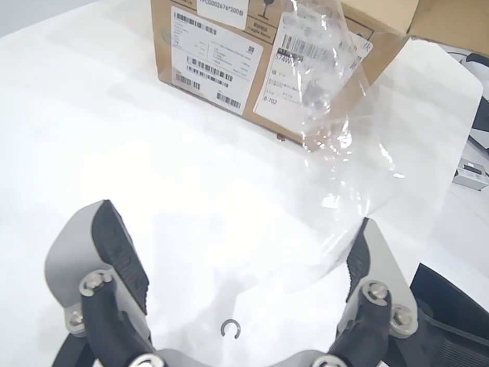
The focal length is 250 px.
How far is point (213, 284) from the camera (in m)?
0.245
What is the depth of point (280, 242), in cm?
27.9
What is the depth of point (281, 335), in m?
0.240
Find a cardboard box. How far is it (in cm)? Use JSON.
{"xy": [220, 26], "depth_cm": 24.3}
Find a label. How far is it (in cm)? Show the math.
Position in the image: (215, 63)
Edges: (171, 44), (252, 81)
Size in the image = √((252 − 171)² + (81 − 44)²) = 89 px
Actual size ≈ 10.3 cm
Depth = focal length × actual size / size in the image = 250 × 10.3 / 89 = 28.9 cm
